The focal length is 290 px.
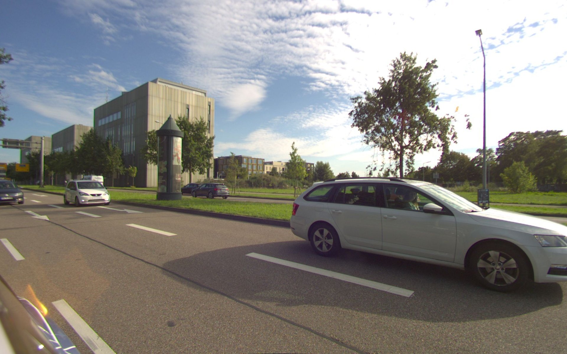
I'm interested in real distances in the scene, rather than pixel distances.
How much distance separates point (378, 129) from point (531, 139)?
74.9 m

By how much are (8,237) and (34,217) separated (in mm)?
5242

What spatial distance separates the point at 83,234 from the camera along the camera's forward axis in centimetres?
819

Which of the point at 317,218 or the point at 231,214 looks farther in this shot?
the point at 231,214

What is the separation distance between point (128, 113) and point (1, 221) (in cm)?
7061

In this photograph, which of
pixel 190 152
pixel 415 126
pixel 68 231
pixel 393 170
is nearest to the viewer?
pixel 68 231

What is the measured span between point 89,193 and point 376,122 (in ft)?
69.1

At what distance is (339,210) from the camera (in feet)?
17.4

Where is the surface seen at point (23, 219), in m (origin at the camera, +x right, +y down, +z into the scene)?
(-10.20, 1.69, 11.74)

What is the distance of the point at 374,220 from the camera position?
15.8ft

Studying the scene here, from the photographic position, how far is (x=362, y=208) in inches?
200

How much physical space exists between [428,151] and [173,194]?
1880 cm

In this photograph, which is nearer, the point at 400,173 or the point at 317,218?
the point at 317,218

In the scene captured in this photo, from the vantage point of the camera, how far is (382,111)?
836 inches

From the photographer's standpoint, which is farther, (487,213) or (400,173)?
(400,173)

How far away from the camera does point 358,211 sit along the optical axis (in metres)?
5.09

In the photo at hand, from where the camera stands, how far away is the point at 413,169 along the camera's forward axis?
79.1 feet

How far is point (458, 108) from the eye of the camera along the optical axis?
2138 centimetres

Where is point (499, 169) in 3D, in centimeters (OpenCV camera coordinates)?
(5819, -163, 7792)

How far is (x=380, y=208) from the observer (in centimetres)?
482

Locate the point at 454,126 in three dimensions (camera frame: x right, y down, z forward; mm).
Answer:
(11793, -3259, 19857)

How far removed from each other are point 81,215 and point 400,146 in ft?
64.8

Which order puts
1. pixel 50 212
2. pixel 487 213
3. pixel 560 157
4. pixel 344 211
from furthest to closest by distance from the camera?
pixel 560 157, pixel 50 212, pixel 344 211, pixel 487 213
